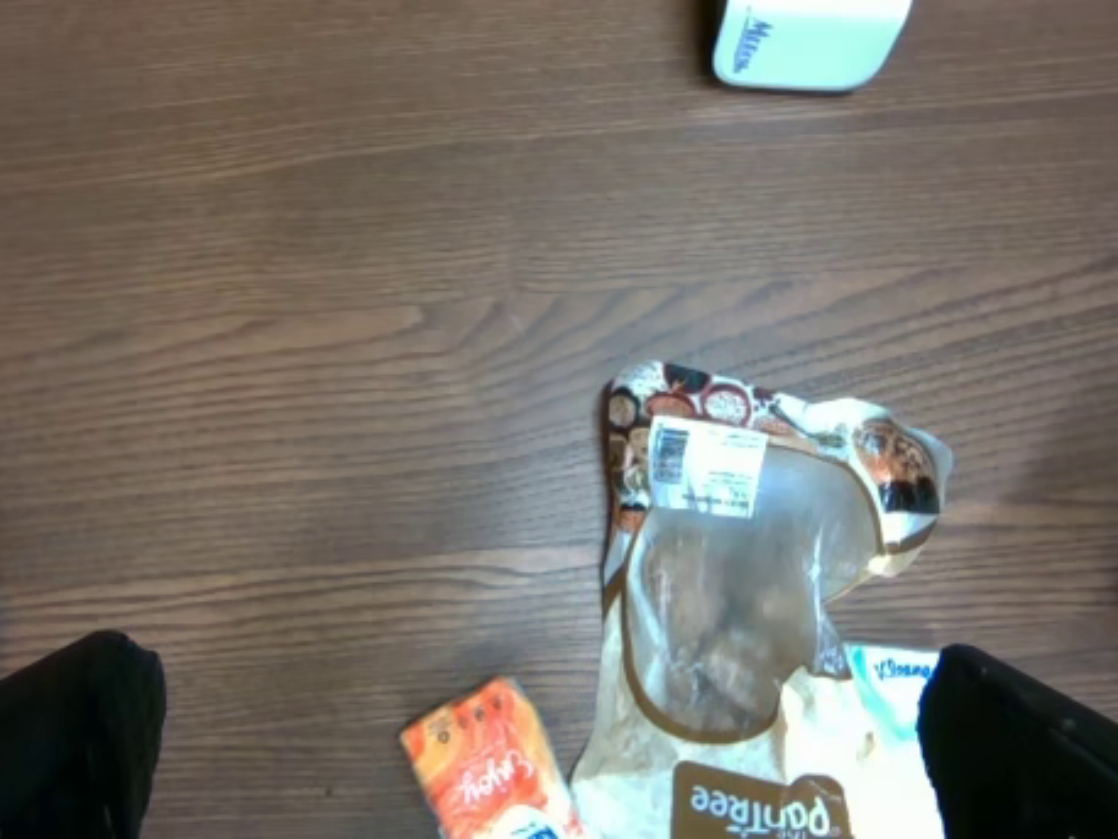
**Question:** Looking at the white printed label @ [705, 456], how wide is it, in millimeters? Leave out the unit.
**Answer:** 47

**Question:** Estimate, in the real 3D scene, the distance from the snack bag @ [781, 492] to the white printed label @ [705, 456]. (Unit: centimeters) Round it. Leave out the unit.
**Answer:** 3

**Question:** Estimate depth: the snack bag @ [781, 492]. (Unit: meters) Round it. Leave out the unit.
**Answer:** 0.31

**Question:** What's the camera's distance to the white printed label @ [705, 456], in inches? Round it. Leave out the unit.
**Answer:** 13

